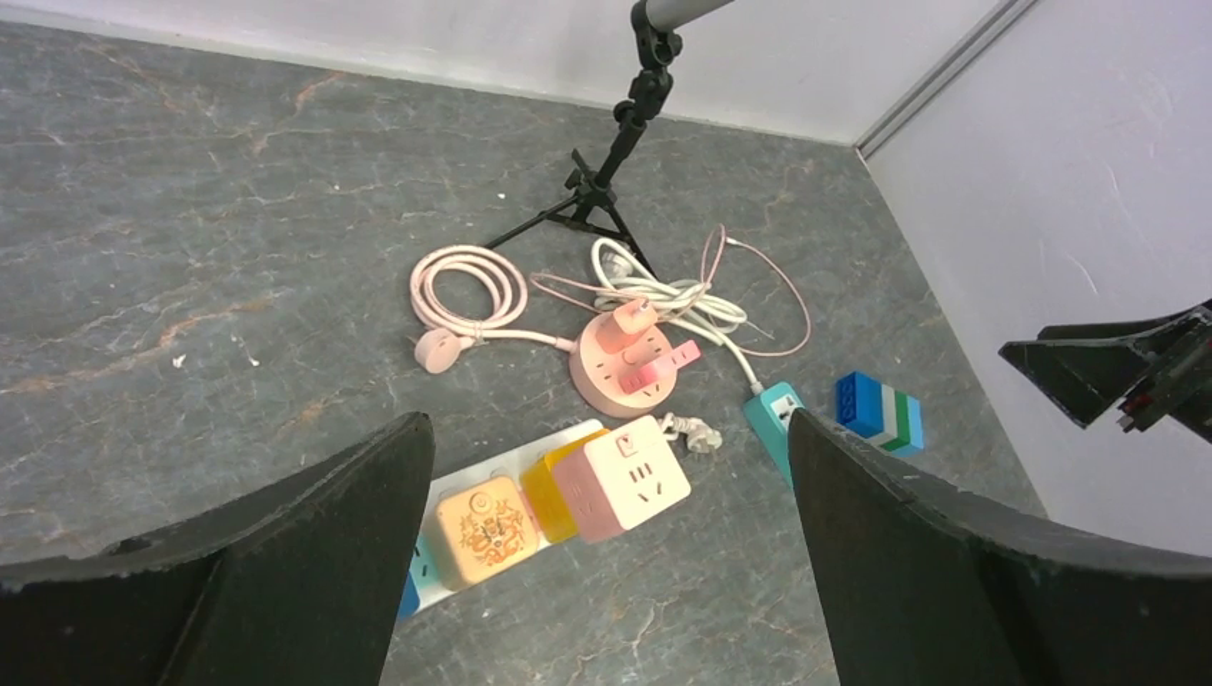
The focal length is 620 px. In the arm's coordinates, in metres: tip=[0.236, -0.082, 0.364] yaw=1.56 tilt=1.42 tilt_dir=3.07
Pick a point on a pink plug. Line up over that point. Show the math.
Pink plug: pixel (662, 368)
Spot straight below the gripper: (405, 608)
Offset right in the image ~ 0.167 m
Offset up in the image ~ 0.186 m
Image right, in the arm's axes = (cos(yaw), sin(yaw)) = (cos(1.56), sin(1.56)) = (0.011, 1.000)
Image up, in the arm's axes = (-sin(yaw), cos(yaw)) = (-1.000, 0.011)
Move = offset right * image right + offset up * image up = 0.167 * (0.011, 1.000) + 0.186 * (-1.000, 0.011) = (-0.184, 0.169) m
Target = tip + move = (0.236, -0.082) + (-0.184, 0.169) = (0.052, 0.087) m
Length of the move = sqrt((-0.184)**2 + 0.169**2) = 0.250 m
Lined up to begin with (within 0.02 m)? 0.250 >= 0.02, so no
